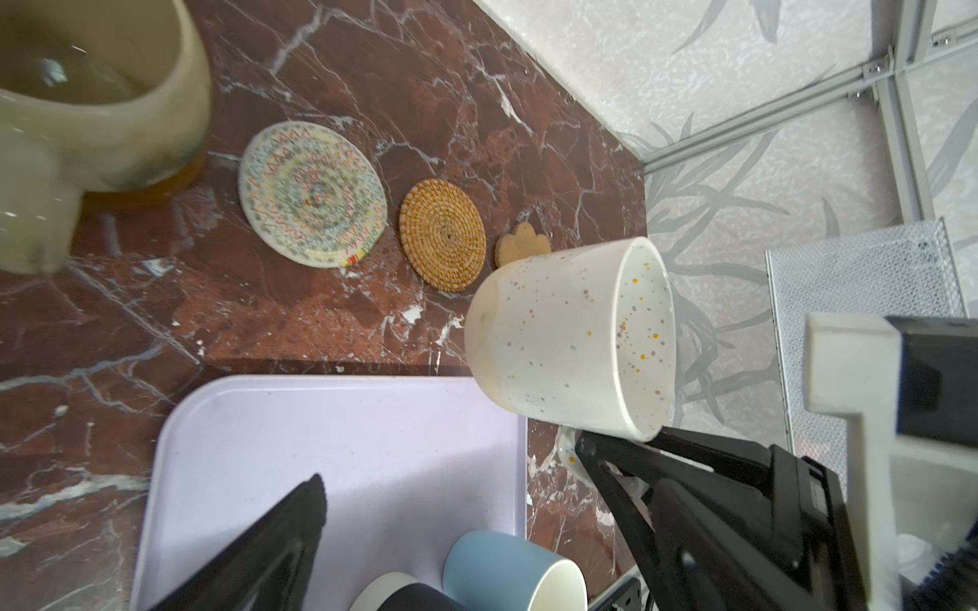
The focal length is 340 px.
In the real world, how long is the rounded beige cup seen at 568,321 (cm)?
11.9 cm
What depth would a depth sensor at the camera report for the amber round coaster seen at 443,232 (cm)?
34.7 cm
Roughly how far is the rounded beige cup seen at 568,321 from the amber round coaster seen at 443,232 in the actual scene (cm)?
22.8 cm
